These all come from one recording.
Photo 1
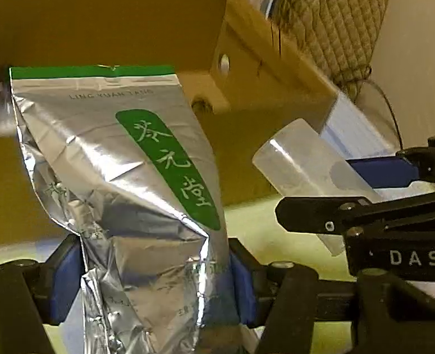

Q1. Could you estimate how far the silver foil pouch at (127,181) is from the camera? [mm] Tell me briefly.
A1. Estimated at 133mm.

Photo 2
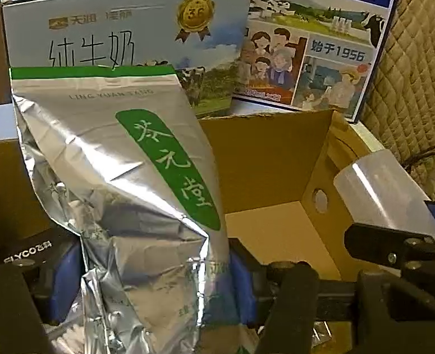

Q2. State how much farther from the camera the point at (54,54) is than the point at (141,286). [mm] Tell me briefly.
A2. The point at (54,54) is 241mm farther back.

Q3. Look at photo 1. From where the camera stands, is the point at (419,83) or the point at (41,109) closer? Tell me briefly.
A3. The point at (41,109) is closer.

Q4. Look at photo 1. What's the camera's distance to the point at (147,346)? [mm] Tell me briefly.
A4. It's about 126mm away.

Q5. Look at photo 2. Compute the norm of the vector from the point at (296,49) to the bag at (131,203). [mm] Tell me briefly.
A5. About 463mm.

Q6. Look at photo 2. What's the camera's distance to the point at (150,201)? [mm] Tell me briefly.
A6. Estimated at 131mm.

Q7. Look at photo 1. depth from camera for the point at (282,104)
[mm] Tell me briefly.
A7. Looks like 309mm.

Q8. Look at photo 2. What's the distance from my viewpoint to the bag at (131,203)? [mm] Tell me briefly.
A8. The depth is 131mm.

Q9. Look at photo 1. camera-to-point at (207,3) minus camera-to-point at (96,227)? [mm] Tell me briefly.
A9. The point at (207,3) is 317mm farther back.

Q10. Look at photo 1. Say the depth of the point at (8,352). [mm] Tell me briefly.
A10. Approximately 61mm.

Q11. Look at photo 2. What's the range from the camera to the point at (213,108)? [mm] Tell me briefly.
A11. Maybe 537mm.

